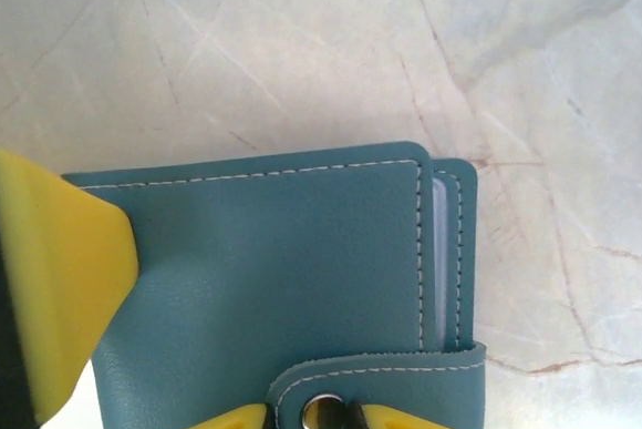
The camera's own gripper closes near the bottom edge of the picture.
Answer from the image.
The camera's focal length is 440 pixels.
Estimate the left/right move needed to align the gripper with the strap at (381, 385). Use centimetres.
1.4 cm to the right
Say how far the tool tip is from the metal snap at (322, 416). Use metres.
0.005 m
